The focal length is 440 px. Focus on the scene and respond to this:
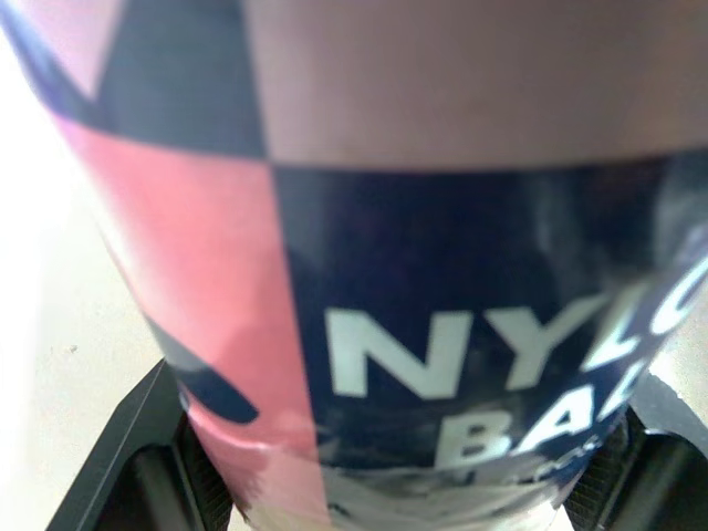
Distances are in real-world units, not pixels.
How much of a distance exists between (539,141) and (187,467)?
61 mm

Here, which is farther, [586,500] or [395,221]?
[586,500]

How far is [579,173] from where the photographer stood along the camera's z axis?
37 mm

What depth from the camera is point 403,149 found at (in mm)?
36

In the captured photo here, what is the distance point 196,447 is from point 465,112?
5.7 centimetres

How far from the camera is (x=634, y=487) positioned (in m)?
0.059

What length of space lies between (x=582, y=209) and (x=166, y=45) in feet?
0.123

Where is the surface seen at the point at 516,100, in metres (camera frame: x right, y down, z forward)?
(0.013, -0.013, 0.034)

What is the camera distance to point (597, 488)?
0.063 m

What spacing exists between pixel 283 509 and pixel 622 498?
4.8 cm

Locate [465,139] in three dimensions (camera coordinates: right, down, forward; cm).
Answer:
(0.9, -1.0, 3.5)

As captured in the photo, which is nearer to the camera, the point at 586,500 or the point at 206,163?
the point at 206,163

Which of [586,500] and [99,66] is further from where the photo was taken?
[586,500]

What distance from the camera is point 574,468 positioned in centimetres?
6.1

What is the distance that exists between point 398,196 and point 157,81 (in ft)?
0.073

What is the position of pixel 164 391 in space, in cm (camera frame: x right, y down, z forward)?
(-2.9, 1.9, 6.7)

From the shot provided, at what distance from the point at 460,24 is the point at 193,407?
0.053 metres

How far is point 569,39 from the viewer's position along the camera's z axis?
0.032 m

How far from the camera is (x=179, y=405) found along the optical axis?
0.064m

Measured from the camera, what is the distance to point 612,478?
0.202ft

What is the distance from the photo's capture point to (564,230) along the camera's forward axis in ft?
0.129
